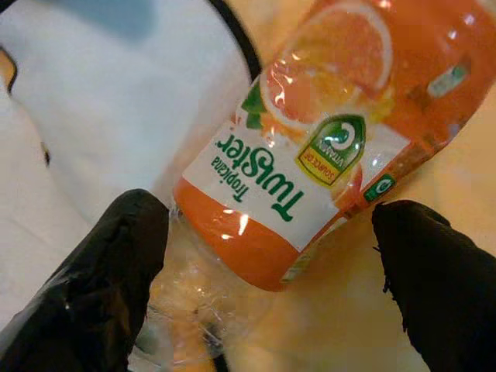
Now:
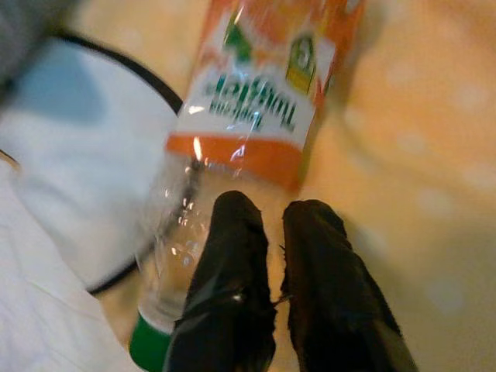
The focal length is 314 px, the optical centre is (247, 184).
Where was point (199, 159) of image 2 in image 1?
moved
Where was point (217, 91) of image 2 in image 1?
moved
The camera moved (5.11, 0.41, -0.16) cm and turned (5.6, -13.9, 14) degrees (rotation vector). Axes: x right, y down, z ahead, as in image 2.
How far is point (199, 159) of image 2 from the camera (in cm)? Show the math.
Match in image 1: it moved, so can't triangulate
Depth by eye ≈ 11.6 cm
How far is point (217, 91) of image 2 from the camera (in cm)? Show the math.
Match in image 1: it moved, so can't triangulate
Depth by eye ≈ 11.1 cm
